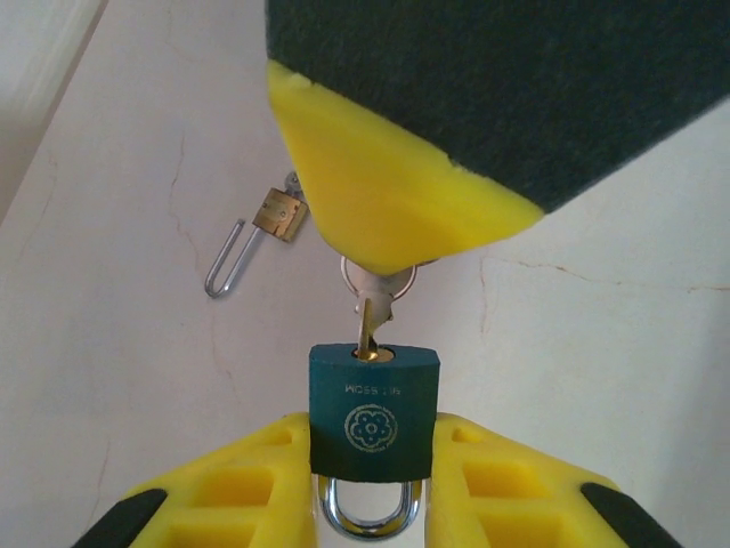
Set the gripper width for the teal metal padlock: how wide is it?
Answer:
It's about 0.023 meters across.
